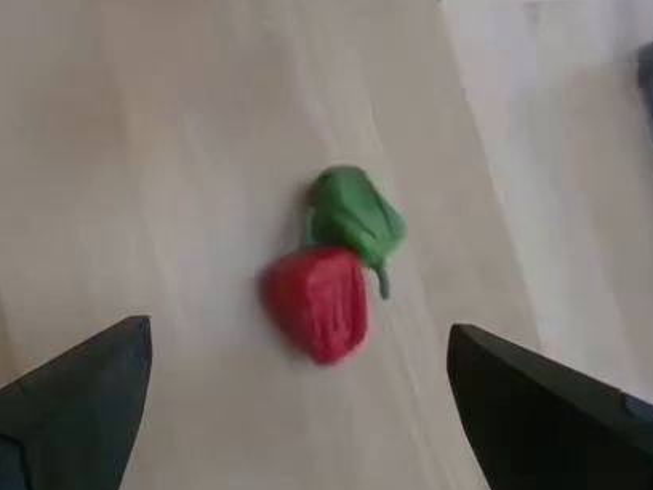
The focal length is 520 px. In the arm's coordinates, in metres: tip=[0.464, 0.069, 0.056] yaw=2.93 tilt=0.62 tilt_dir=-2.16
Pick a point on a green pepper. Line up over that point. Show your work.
Green pepper: pixel (356, 223)
Going straight down, the gripper lands at: (244, 345)
Offset right in the picture ≈ 0.030 m
Offset up in the picture ≈ 0.037 m
Picture right, in the arm's axes = (cos(yaw), sin(yaw)) = (cos(2.93), sin(2.93)) = (-0.978, 0.210)
Picture up, in the arm's axes = (-sin(yaw), cos(yaw)) = (-0.210, -0.978)
Move = offset right · picture right + offset up · picture up = 0.030 · (-0.978, 0.210) + 0.037 · (-0.210, -0.978) = (-0.037, -0.030) m
Target = tip + move = (0.464, 0.069) + (-0.037, -0.030) = (0.427, 0.039) m
Length of the move = √((-0.037)² + (-0.030)²) = 0.048 m
Lined up before moving (within 0.02 m)? 0.048 ≥ 0.02, so no
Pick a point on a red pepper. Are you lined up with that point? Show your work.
Red pepper: pixel (312, 282)
Going straight down, the gripper lands at: (244, 345)
Offset right in the picture ≈ 0.015 m
Offset up in the picture ≈ 0.017 m
Picture right, in the arm's axes = (cos(yaw), sin(yaw)) = (cos(2.93), sin(2.93)) = (-0.978, 0.210)
Picture up, in the arm's axes = (-sin(yaw), cos(yaw)) = (-0.210, -0.978)
Move = offset right · picture right + offset up · picture up = 0.015 · (-0.978, 0.210) + 0.017 · (-0.210, -0.978) = (-0.018, -0.013) m
Target = tip + move = (0.464, 0.069) + (-0.018, -0.013) = (0.446, 0.056) m
Length of the move = √((-0.018)² + (-0.013)²) = 0.022 m
Lined up (within 0.02 m)? 0.022 ≥ 0.02, so no
